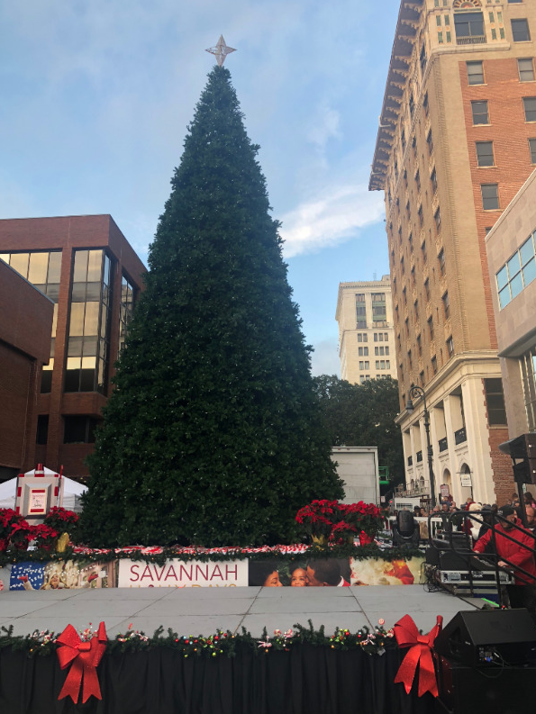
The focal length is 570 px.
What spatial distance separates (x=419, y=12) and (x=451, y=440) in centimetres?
3204

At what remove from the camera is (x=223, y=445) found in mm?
12952

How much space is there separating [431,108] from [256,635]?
137 feet

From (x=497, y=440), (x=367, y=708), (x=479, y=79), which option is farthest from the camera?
(x=479, y=79)

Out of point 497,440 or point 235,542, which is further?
point 497,440

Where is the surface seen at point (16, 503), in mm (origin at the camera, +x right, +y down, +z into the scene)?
(-6450, 3769, 14611)

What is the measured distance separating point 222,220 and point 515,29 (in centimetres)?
3706

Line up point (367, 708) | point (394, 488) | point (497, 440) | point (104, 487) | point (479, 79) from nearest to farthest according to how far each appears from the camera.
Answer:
point (367, 708) → point (104, 487) → point (497, 440) → point (479, 79) → point (394, 488)

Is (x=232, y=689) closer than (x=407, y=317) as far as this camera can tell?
Yes

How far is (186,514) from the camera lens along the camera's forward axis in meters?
12.4

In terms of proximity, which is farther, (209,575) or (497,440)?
(497,440)

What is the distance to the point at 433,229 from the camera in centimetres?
4056

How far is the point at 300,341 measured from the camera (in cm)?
1470

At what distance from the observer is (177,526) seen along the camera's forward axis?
12.2 meters

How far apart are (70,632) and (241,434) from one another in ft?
24.7

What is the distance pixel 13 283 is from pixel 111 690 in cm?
2753

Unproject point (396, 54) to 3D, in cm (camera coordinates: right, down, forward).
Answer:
(1064, -2499, 4701)

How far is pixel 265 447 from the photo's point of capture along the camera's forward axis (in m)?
12.9

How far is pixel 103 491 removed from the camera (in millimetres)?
12508

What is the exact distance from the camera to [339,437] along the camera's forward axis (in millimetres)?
62018

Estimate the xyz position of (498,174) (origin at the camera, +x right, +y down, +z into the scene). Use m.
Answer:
(15.18, -12.04, 37.47)

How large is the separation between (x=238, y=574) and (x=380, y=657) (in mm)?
5401

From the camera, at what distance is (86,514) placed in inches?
485
